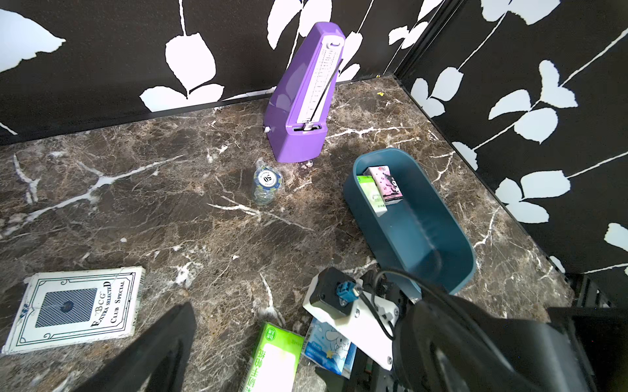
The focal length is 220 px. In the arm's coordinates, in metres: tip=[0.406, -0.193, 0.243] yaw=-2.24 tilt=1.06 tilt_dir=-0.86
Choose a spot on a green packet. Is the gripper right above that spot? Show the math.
Green packet: at (273, 362)
Spot straight below the gripper: (250, 329)
Error right in the picture: about 0.026 m
Error up in the picture: about -0.030 m
Picture right, in the arm's axes = (cos(yaw), sin(yaw)) = (cos(-2.24), sin(-2.24)) = (-0.620, -0.784)
Picture up, in the arm's axes = (-sin(yaw), cos(yaw)) = (0.784, -0.620)
Move = error right * picture right + error up * picture up = 0.026 * (-0.620, -0.784) + (-0.030) * (0.784, -0.620) = (-0.040, -0.002) m
New position = tip + move = (0.406, -0.193) + (-0.040, -0.002) = (0.366, -0.195) m
Distance to move = sqrt((-0.040)^2 + (-0.002)^2) = 0.040 m
Lined up (within 0.02 m)? 0.040 >= 0.02, so no
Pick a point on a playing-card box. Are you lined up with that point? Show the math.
Playing-card box: at (77, 306)
Spot straight below the gripper: (250, 329)
Error right in the picture: about -0.176 m
Error up in the picture: about 0.018 m
Picture right, in the arm's axes = (cos(yaw), sin(yaw)) = (cos(-2.24), sin(-2.24)) = (-0.620, -0.784)
Picture up, in the arm's axes = (-sin(yaw), cos(yaw)) = (0.784, -0.620)
Move = error right * picture right + error up * picture up = -0.176 * (-0.620, -0.784) + 0.018 * (0.784, -0.620) = (0.123, 0.127) m
New position = tip + move = (0.406, -0.193) + (0.123, 0.127) = (0.529, -0.066) m
Distance to move = sqrt(0.123^2 + 0.127^2) = 0.177 m
Lined up (within 0.02 m)? 0.177 >= 0.02, so no
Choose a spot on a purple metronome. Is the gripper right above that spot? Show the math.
Purple metronome: at (297, 109)
Spot straight below the gripper: (250, 329)
Error right in the picture: about 0.025 m
Error up in the picture: about 0.275 m
Picture right, in the arm's axes = (cos(yaw), sin(yaw)) = (cos(-2.24), sin(-2.24)) = (-0.620, -0.784)
Picture up, in the arm's axes = (-sin(yaw), cos(yaw)) = (0.784, -0.620)
Move = error right * picture right + error up * picture up = 0.025 * (-0.620, -0.784) + 0.275 * (0.784, -0.620) = (0.200, -0.190) m
New position = tip + move = (0.406, -0.193) + (0.200, -0.190) = (0.606, -0.383) m
Distance to move = sqrt(0.200^2 + (-0.190)^2) = 0.276 m
Lined up (within 0.02 m)? 0.276 >= 0.02, so no
